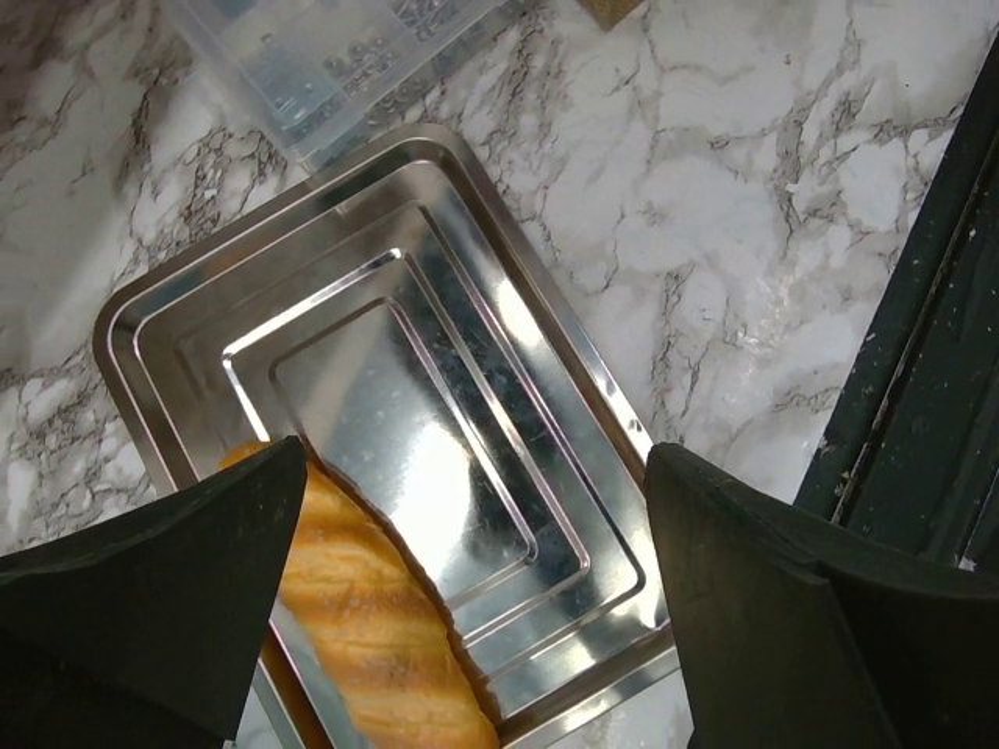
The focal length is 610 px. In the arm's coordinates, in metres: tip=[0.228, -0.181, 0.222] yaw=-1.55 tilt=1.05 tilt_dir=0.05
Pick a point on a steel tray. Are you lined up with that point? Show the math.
Steel tray: at (469, 281)
Where the gripper would land, going straight down: (516, 476)
Error right in the picture ≈ -0.027 m
Error up in the picture ≈ 0.116 m
Picture right, in the arm's axes = (cos(yaw), sin(yaw)) = (cos(-1.55), sin(-1.55)) = (0.021, -1.000)
Picture up, in the arm's axes = (-sin(yaw), cos(yaw)) = (1.000, 0.021)
Move = error right × picture right + error up × picture up = -0.027 × (0.021, -1.000) + 0.116 × (1.000, 0.021) = (0.115, 0.029) m
New position = tip + move = (0.228, -0.181) + (0.115, 0.029) = (0.343, -0.152) m
Distance to move = √(0.115² + 0.029²) = 0.119 m
Lined up (within 0.02 m)? 0.119 ≥ 0.02, so no
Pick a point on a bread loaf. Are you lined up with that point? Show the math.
Bread loaf: at (367, 609)
Where the gripper would land, going straight down: (516, 476)
Error right in the picture ≈ -0.074 m
Error up in the picture ≈ -0.066 m
Picture right, in the arm's axes = (cos(yaw), sin(yaw)) = (cos(-1.55), sin(-1.55)) = (0.021, -1.000)
Picture up, in the arm's axes = (-sin(yaw), cos(yaw)) = (1.000, 0.021)
Move = error right × picture right + error up × picture up = -0.074 × (0.021, -1.000) + (-0.066) × (1.000, 0.021) = (-0.068, 0.073) m
New position = tip + move = (0.228, -0.181) + (-0.068, 0.073) = (0.160, -0.108) m
Distance to move = √((-0.068)² + 0.073²) = 0.100 m
Lined up (within 0.02 m)? 0.100 ≥ 0.02, so no
